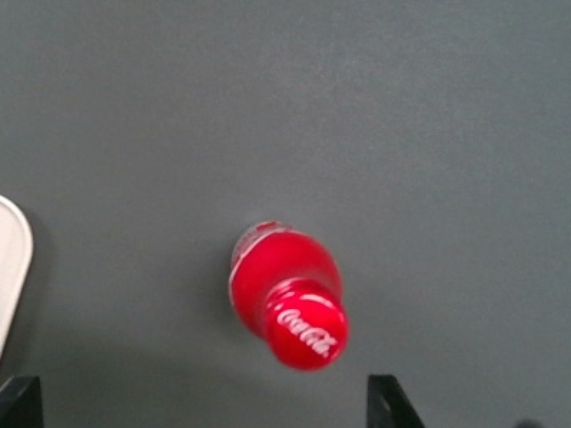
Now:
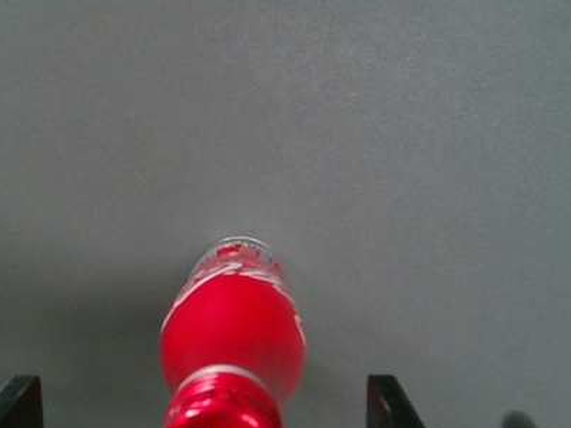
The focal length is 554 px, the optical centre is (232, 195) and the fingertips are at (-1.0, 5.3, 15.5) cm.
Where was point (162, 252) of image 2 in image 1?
[206, 236]
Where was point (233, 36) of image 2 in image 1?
[257, 53]
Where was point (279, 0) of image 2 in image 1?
[293, 23]
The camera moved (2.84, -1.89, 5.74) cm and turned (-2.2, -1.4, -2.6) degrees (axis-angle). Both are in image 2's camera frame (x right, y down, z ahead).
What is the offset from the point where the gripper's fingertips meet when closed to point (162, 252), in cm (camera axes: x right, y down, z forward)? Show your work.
In image 1: (206, 236)
Lens distortion: small
With the camera's turn undone = (206, 236) rotated by (2.2, 1.4, 2.6) degrees = (218, 214)
Parallax in x = 218 − 162 = 56 px
Pixels from centre = 218 − 232 = -14 px
Depth = (focal length × move right − pixels from centre × move ahead) ÷ parallax = (554 × 2.84 − (-14) × 5.74) ÷ 56 = (1573.36 − (-80.36)) ÷ 56 = 1653.72 ÷ 56 = 29.5 cm
Right of the camera = (x − centre x) × depth ÷ focal length = (162 − 232) × 29.5 ÷ 554 = -3.7 cm
Down from the camera = (y − centre y) × depth ÷ focal length = (252 − 195) × 29.5 ÷ 554 = 3.0 cm
Offset = (right, down, depth) − fingertips = (-3.7, 3.0, 29.5) − (-1.0, 5.3, 15.5) = (-2.7, -2.3, 14.0) cm
Between the fingers? no
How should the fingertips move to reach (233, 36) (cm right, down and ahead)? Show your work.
In image 1: (257, 53)
Lens distortion: small
With the camera's turn undone = (257, 53) rotated by (2.2, 1.4, 2.6) degrees = (278, 31)
Parallax in x = 278 − 233 = 45 px
Pixels from centre = 278 − 232 = 46 px
Depth = (focal length × move right − pixels from centre × move ahead) ÷ parallax = (554 × 2.84 − 46 × 5.74) ÷ 45 = (1573.36 − 264.04) ÷ 45 = 1309.32 ÷ 45 = 29.1 cm
Right of the camera = (x − centre x) × depth ÷ focal length = (233 − 232) × 29.1 ÷ 554 = 0.1 cm
Down from the camera = (y − centre y) × depth ÷ focal length = (36 − 195) × 29.1 ÷ 554 = -8.4 cm
Offset = (right, down, depth) − fingertips = (0.1, -8.4, 29.1) − (-1.0, 5.3, 15.5) = (1.1, -13.7, 13.6) cm
Between the fingers? no
